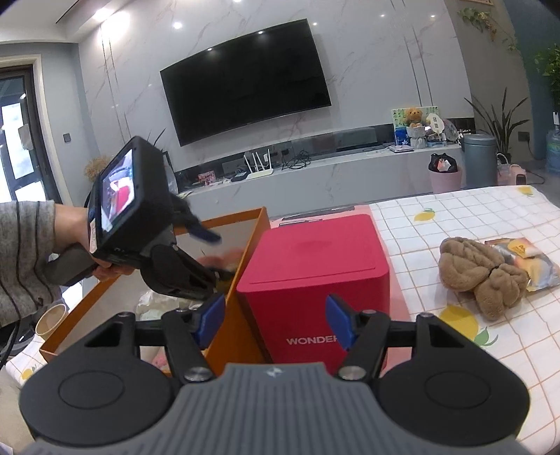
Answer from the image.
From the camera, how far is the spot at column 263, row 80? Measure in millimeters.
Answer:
1554mm
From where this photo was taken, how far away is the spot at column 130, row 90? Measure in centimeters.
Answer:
179.1cm
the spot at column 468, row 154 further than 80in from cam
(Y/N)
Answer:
N
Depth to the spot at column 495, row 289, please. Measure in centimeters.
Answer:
20.7cm
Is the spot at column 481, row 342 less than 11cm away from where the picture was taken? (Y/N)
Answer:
N
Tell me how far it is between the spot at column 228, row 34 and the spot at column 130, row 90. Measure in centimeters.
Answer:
99.2cm
